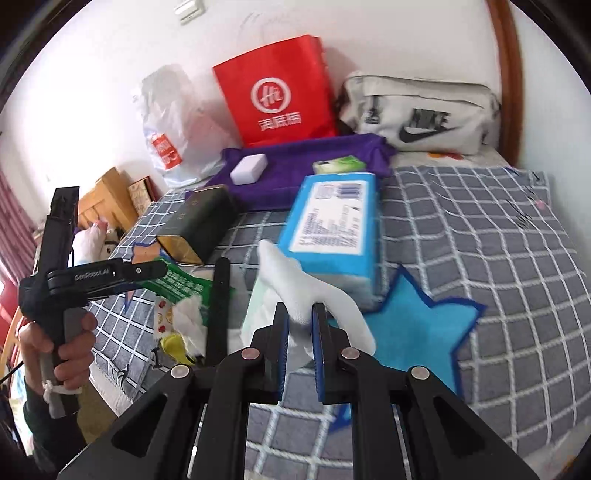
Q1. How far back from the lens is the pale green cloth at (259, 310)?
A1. 15.0 cm

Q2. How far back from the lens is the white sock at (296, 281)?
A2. 13.7 cm

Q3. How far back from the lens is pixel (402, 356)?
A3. 16.0 cm

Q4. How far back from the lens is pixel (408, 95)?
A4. 32.8 cm

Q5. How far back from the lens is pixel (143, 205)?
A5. 82.7 cm

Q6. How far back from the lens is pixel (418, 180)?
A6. 31.9 cm

